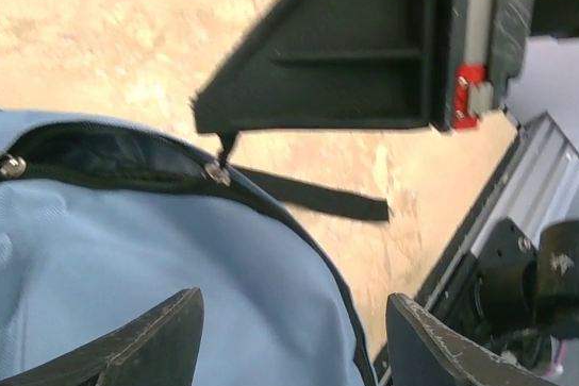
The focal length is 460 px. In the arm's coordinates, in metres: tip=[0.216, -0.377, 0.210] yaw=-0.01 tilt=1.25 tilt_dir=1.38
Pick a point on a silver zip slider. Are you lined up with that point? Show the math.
Silver zip slider: pixel (1, 162)
Where the gripper would land if it went straight down: (170, 353)
Error right in the image ≈ -0.105 m
Error up in the image ≈ 0.071 m
Image right, in the arm's axes = (cos(yaw), sin(yaw)) = (cos(-0.01), sin(-0.01)) = (1.000, -0.010)
Image up, in the arm's axes = (-sin(yaw), cos(yaw)) = (0.010, 1.000)
Move = error right × image right + error up × image up = -0.105 × (1.000, -0.010) + 0.071 × (0.010, 1.000) = (-0.104, 0.072) m
Goal = tip + move = (0.216, -0.377) + (-0.104, 0.072) = (0.112, -0.305) m
Length of the move = √((-0.104)² + 0.072²) = 0.126 m
Lined up (within 0.02 m)? 0.126 ≥ 0.02, so no
